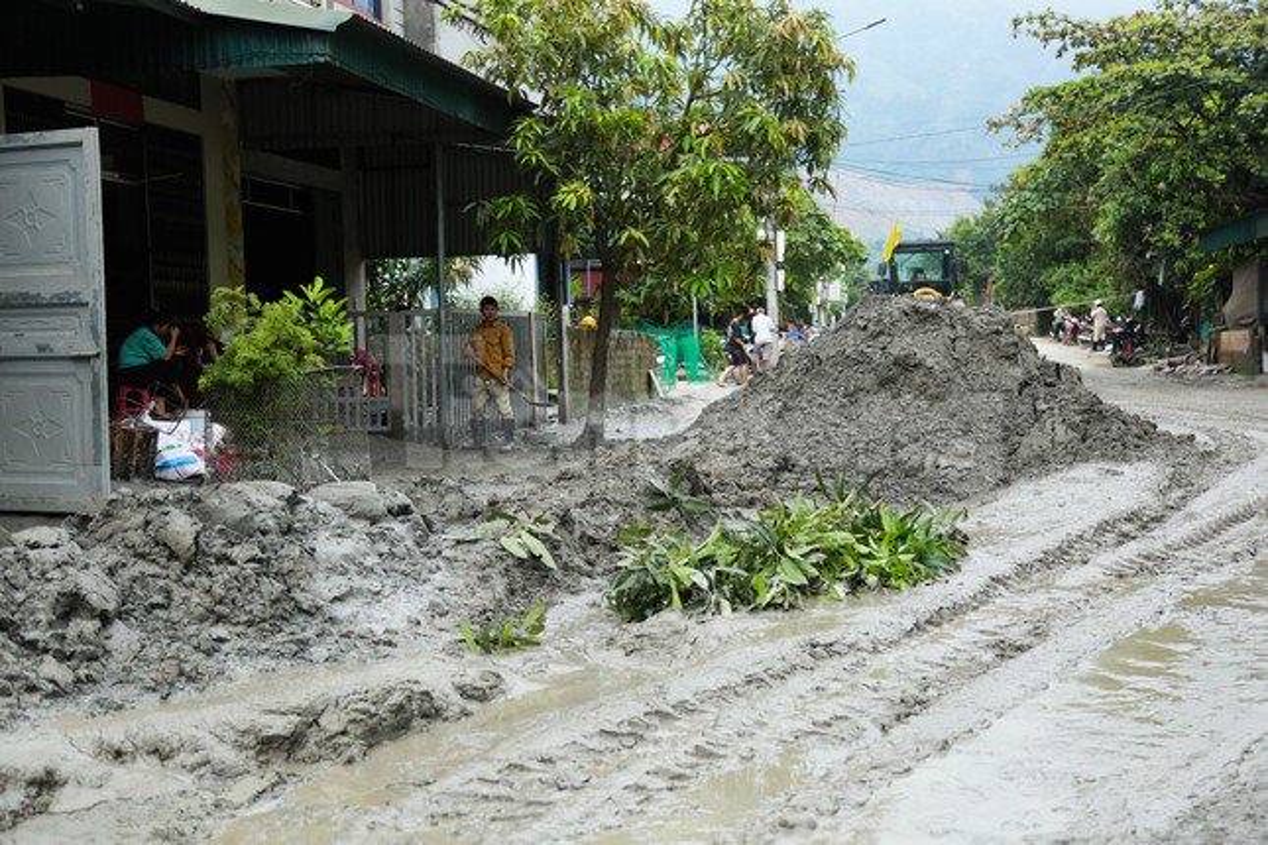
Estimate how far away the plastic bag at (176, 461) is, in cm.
899.2
